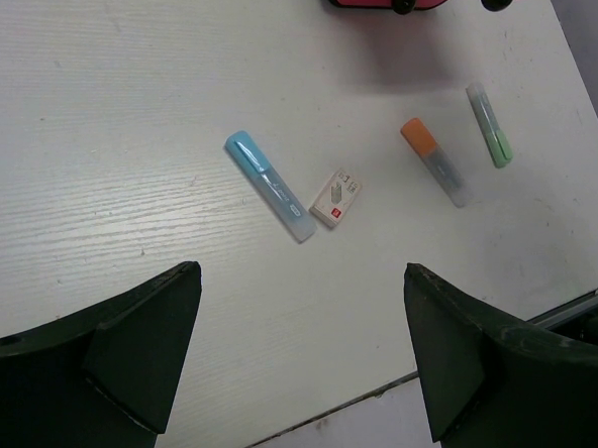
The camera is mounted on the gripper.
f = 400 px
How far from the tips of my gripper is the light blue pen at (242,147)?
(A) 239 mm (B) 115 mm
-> A
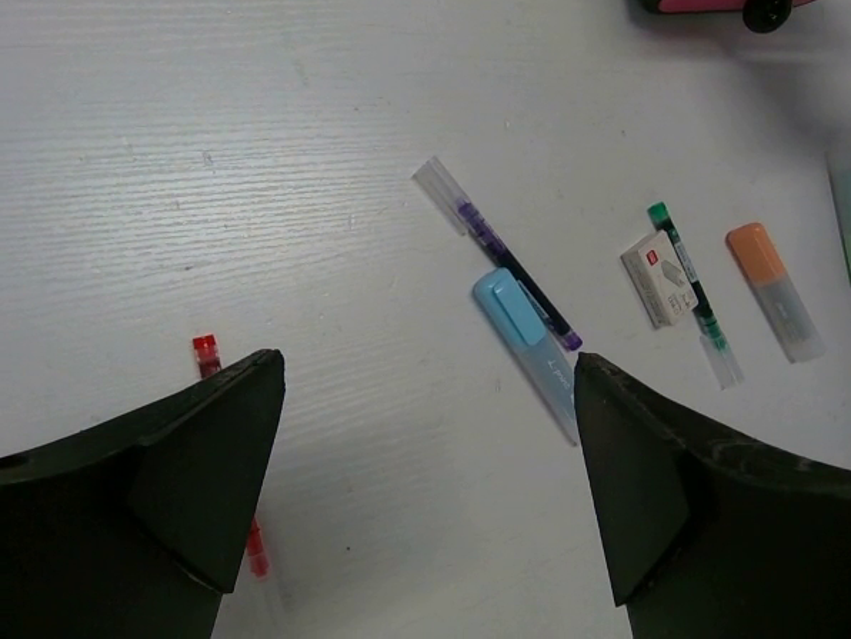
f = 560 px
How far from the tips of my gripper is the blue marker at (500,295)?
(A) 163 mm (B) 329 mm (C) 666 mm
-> A
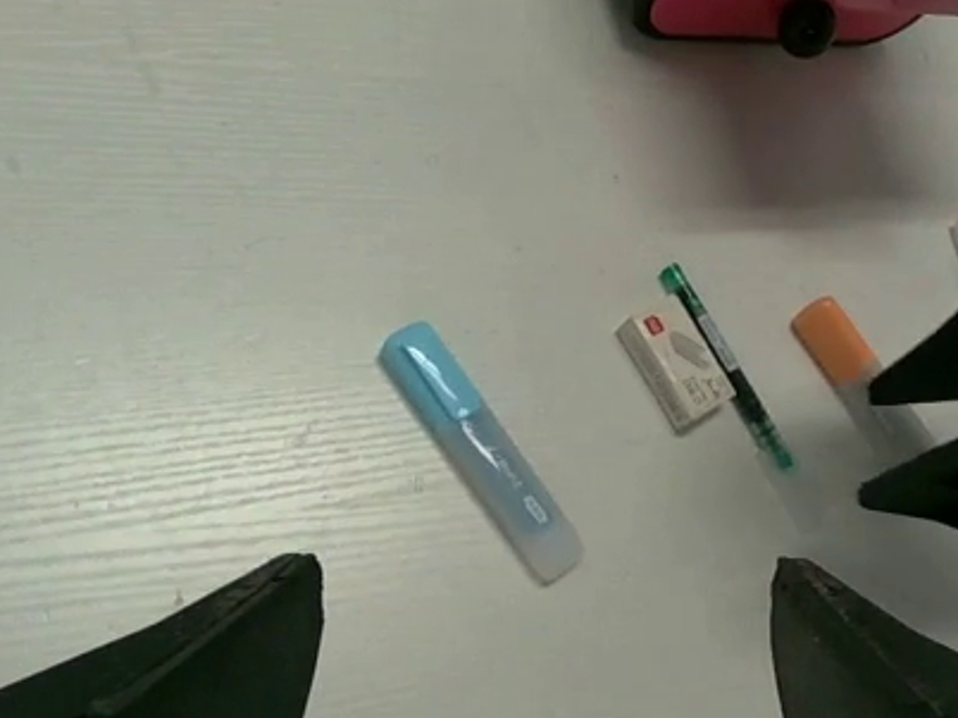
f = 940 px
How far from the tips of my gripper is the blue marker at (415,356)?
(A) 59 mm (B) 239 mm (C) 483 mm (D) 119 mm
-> B
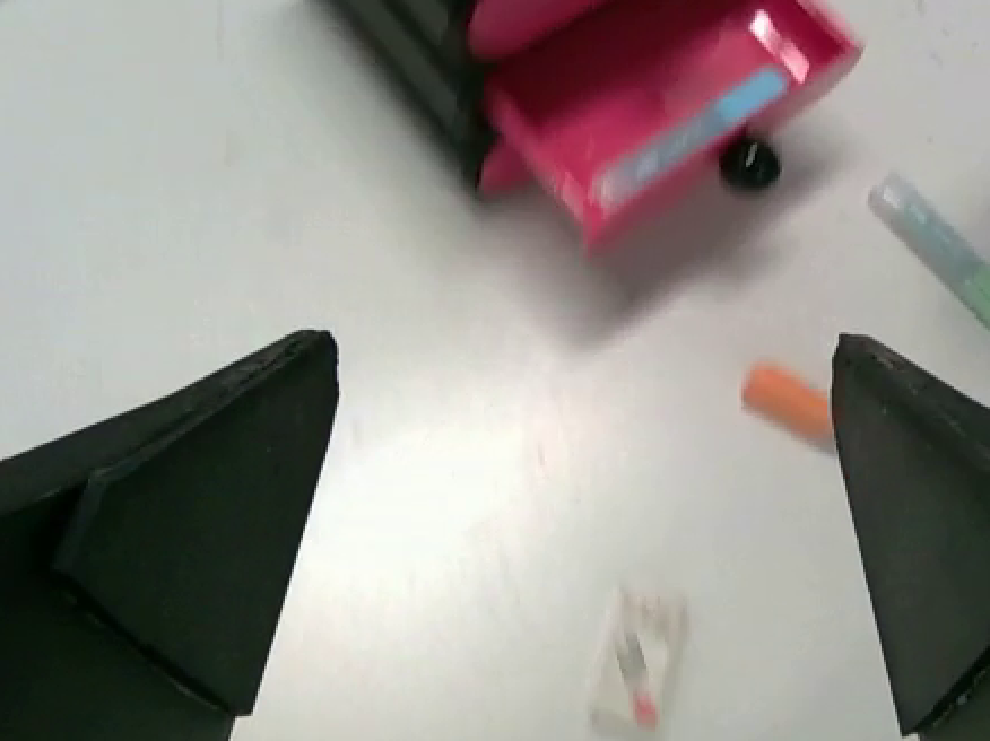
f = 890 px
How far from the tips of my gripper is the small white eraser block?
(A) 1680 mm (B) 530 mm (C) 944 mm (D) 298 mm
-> D
